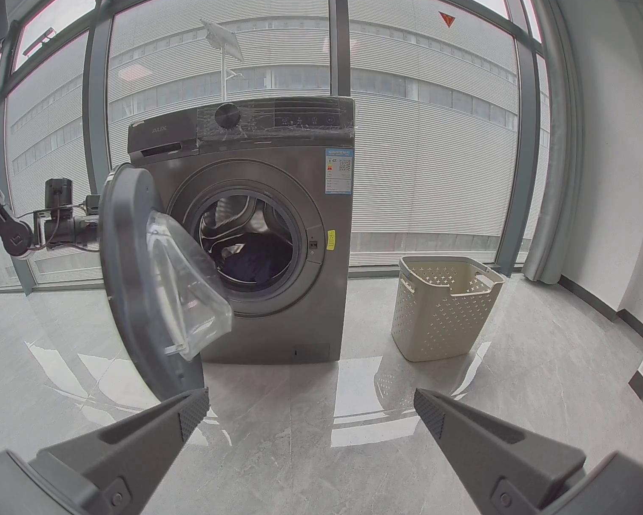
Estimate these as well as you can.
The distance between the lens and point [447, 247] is 1.56 m.
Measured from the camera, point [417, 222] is 1.45 m away.
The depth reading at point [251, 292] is 0.64 m.
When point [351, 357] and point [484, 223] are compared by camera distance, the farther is point [484, 223].
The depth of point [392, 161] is 1.26 m.
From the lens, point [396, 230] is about 1.45 m away.
